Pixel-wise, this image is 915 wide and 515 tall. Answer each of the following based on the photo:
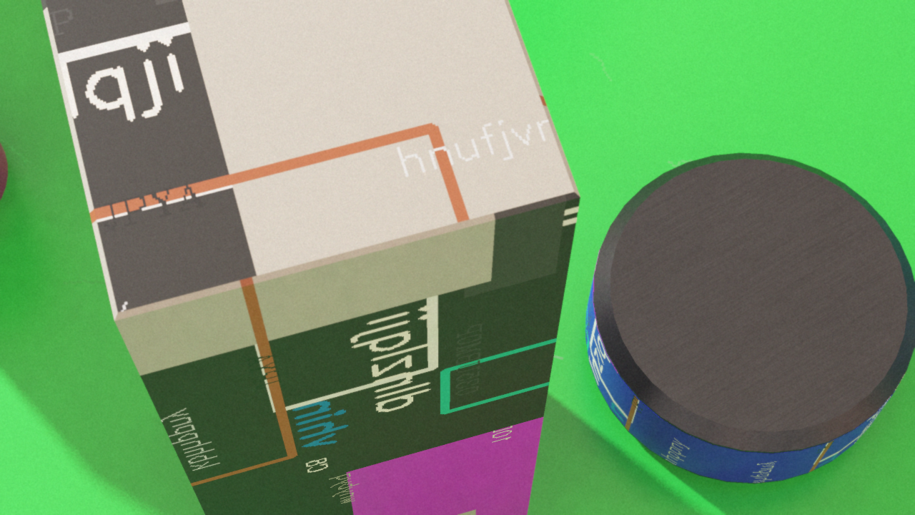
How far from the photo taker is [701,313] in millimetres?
430

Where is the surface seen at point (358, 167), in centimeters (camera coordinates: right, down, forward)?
(-1.5, -1.4, 25.6)

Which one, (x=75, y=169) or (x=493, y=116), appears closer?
(x=493, y=116)

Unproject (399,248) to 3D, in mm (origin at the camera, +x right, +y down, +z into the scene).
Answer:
(-9, -1, 253)

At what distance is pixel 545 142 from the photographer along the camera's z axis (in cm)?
25.8

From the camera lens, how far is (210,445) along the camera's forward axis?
305mm

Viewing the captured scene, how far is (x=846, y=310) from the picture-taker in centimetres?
43.0

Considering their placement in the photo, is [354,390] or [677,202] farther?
[677,202]

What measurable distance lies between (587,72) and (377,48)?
9.51 inches

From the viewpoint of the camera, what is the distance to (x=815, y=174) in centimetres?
44.7

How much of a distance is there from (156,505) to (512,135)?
0.22 m

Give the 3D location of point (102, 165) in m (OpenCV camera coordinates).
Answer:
(-0.054, -0.014, 0.256)

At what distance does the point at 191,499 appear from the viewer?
17.49 inches

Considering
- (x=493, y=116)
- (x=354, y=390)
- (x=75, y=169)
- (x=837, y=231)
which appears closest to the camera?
(x=493, y=116)

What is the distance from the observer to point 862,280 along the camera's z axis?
0.43 meters

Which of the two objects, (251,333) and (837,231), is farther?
(837,231)

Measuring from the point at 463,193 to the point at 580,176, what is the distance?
0.23m

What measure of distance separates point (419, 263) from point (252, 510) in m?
0.11

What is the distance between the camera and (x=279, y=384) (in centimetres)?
28.8

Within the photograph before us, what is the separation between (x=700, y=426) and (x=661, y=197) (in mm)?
64

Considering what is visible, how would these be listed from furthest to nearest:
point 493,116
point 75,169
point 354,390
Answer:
point 75,169
point 354,390
point 493,116

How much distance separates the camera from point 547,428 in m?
0.45
